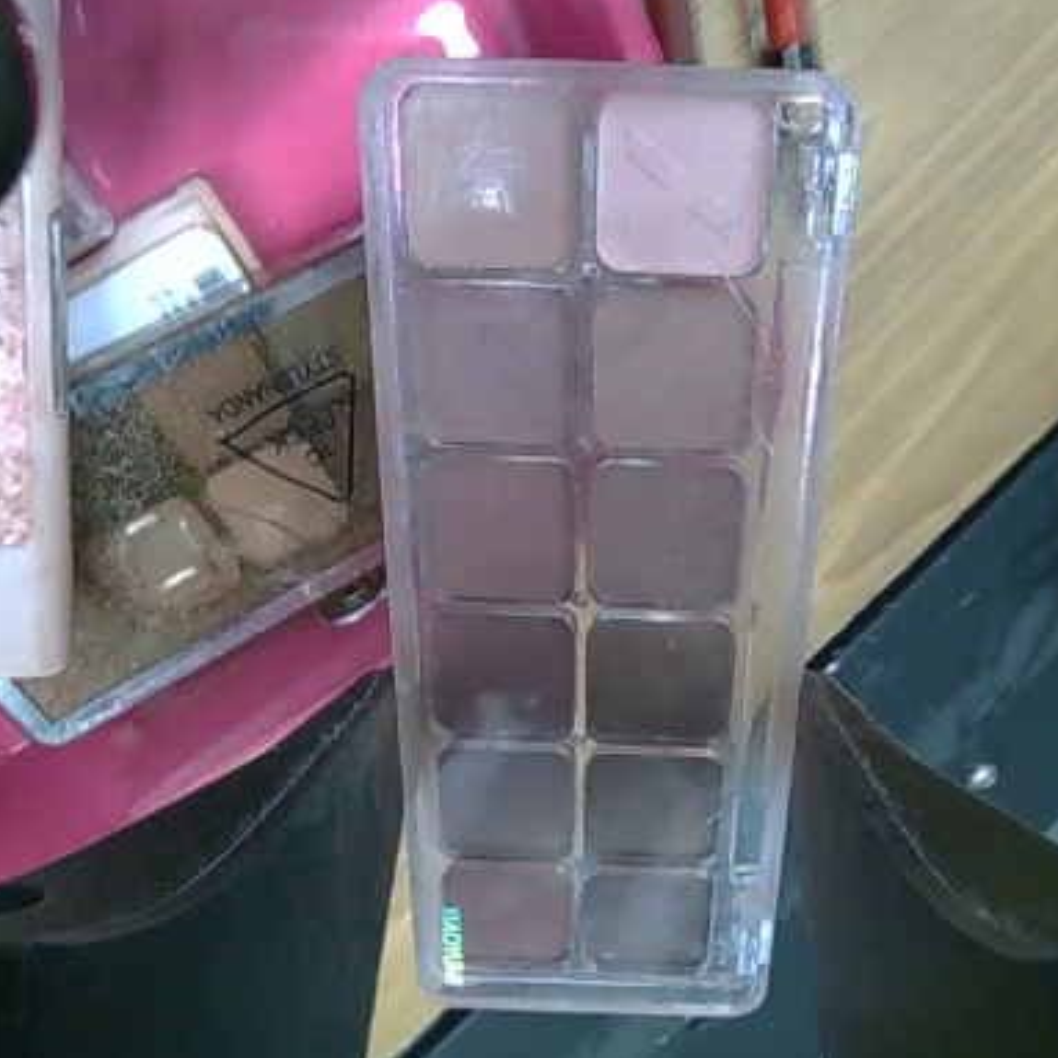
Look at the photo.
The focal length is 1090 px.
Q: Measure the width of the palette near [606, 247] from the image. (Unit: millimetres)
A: 52 millimeters wide.
